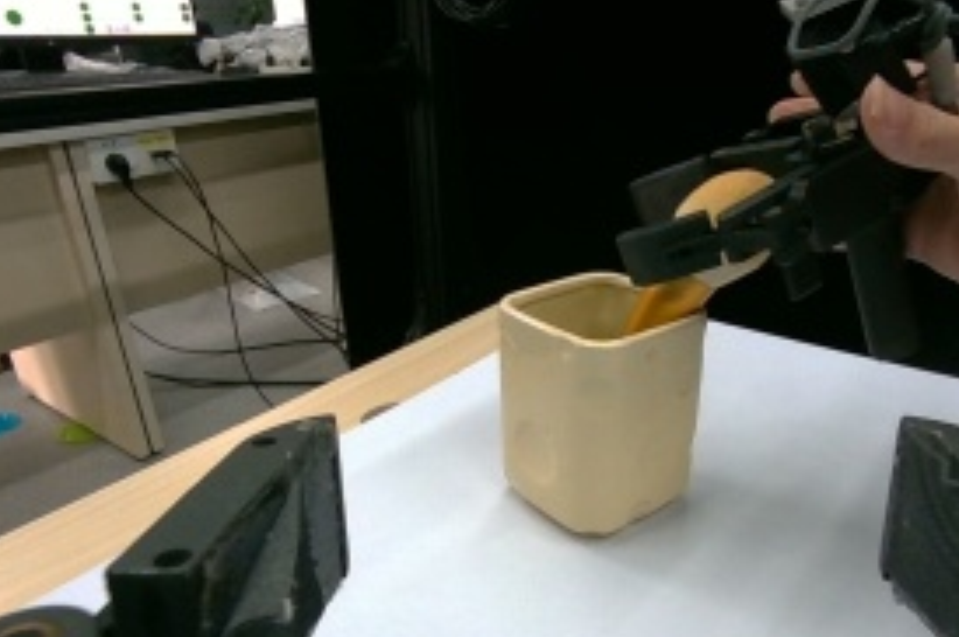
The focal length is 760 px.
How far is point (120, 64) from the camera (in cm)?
162.4
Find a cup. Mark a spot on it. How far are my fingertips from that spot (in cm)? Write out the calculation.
Where the fingertips would meet: pixel (620, 460), depth ≈ 11.4 cm
Cup: pixel (600, 386), depth ≈ 33.6 cm
Ahead = object depth - fingertip depth = 33.6 - 11.4 = 22.2 cm
Right of the fingertips ≈ 1.0 cm
Down from the fingertips ≈ -1.8 cm
Total distance = sqrt(ahead^2 + right^2 + down^2) = sqrt(22.2^2 + 1.0^2 + (-1.8)^2) = 22.3 cm
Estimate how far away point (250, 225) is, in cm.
167.5
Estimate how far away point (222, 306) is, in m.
2.447
